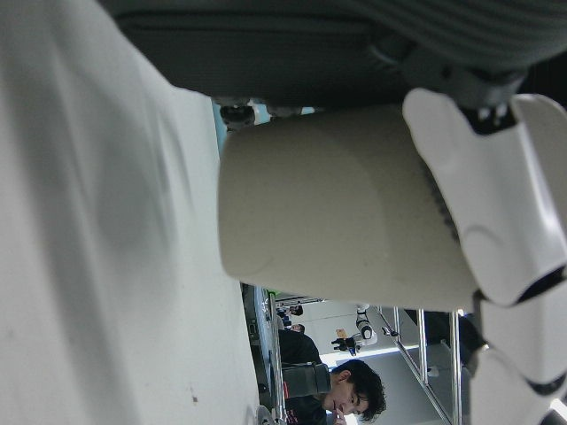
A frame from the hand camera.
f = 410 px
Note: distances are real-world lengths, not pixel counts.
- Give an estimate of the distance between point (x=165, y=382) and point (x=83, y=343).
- About 0.072 meters
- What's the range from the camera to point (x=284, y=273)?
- About 0.115 meters
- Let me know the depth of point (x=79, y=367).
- About 0.104 meters
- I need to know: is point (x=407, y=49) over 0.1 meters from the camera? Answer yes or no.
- No
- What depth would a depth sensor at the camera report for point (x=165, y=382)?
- About 0.171 meters
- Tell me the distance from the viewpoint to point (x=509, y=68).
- About 0.065 meters
